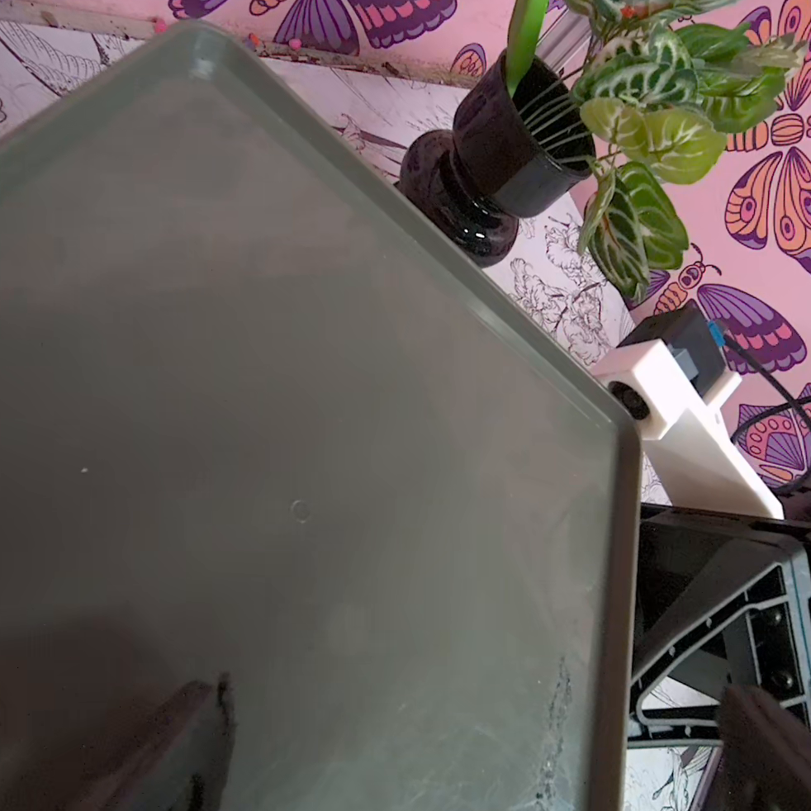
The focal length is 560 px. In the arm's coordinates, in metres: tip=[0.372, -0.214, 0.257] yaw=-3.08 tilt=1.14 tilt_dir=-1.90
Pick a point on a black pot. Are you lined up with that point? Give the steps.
Black pot: at (478, 176)
Going straight down, the gripper lands at: (359, 723)
Gap right in the picture ≈ 0.092 m
Gap up in the picture ≈ 0.305 m
Picture right, in the arm's axes = (cos(yaw), sin(yaw)) = (cos(-3.08), sin(-3.08)) = (-0.998, -0.062)
Picture up, in the arm's axes = (-sin(yaw), cos(yaw)) = (0.062, -0.998)
Move = gap right × picture right + gap up × picture up = 0.092 × (-0.998, -0.062) + 0.305 × (0.062, -0.998) = (-0.073, -0.310) m
Target = tip + move = (0.372, -0.214) + (-0.073, -0.310) = (0.299, -0.524) m
Distance to move = √((-0.073)² + (-0.310)²) = 0.318 m
Lined up (within 0.02 m)? 0.318 ≥ 0.02, so no
